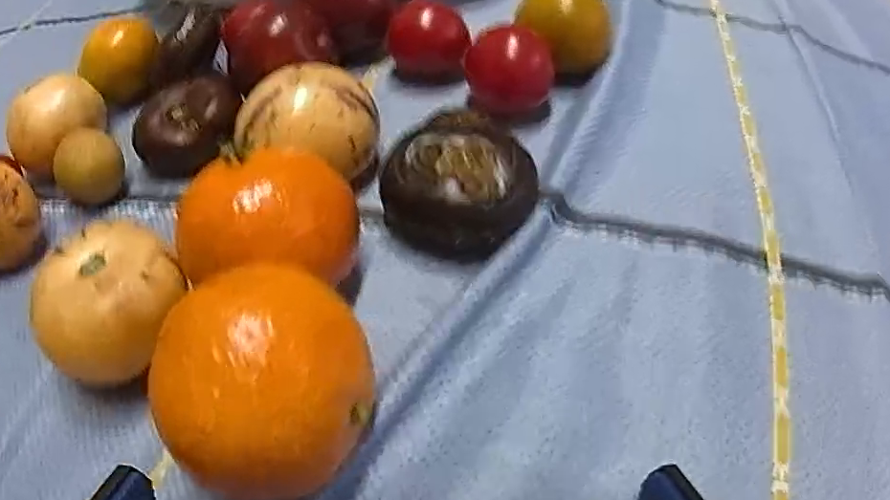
To reach where the mandarin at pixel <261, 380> sits, must the dark fruit at pixel <458, 181> move closer to the camera or farther from the camera?
closer
Based on the image, is the dark fruit at pixel <458, 181> more than 3 cm across? True or false?
true
In the picture, would the dark fruit at pixel <458, 181> be moved right or left to get to the mandarin?
left
For grasp planning: is the width of the mandarin less than 2 cm? True or false?
false
Does the mandarin need to move down or up in the image so that it reaches the dark fruit at pixel <458, 181>?
up
